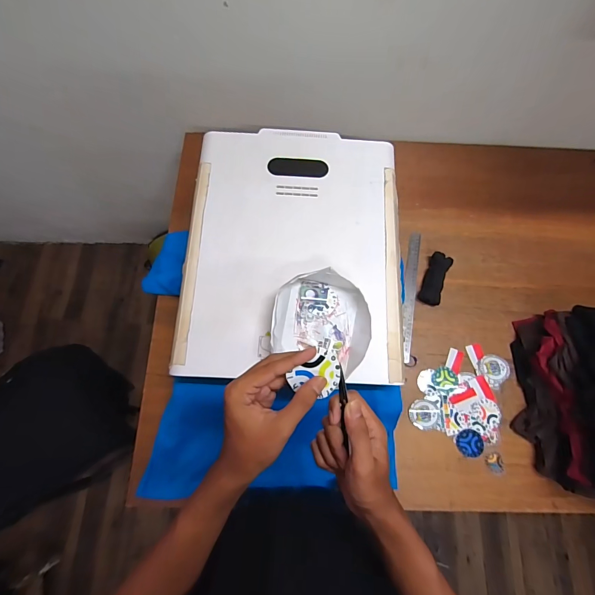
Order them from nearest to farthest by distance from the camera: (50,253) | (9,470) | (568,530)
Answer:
(9,470) < (568,530) < (50,253)

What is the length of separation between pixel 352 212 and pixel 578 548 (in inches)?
66.10

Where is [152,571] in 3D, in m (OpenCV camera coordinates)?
(-0.139, 0.263, 0.324)

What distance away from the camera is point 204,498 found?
332mm

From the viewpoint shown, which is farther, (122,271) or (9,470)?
(122,271)

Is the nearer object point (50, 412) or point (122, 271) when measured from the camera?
point (50, 412)

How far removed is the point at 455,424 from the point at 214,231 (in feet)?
2.070

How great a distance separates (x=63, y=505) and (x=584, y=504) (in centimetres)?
169.6

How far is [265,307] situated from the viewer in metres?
0.607

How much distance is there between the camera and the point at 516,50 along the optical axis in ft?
2.893

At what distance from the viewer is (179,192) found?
870 mm

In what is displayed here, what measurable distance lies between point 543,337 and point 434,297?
230 millimetres

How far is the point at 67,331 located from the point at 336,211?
4.908 ft

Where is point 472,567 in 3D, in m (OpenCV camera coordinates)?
(0.671, 1.035, 1.295)

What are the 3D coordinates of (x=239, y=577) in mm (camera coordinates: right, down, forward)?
(-100, 480, 581)

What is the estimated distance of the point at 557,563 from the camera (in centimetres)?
132.4

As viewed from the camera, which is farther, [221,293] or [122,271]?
[122,271]

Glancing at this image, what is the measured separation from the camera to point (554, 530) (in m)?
1.355

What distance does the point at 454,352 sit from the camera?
76.2cm

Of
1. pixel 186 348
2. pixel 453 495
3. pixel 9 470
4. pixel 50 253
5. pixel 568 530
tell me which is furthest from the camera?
pixel 50 253

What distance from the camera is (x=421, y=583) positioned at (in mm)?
341

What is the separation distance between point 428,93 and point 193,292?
990 millimetres

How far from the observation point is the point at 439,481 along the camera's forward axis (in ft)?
2.238
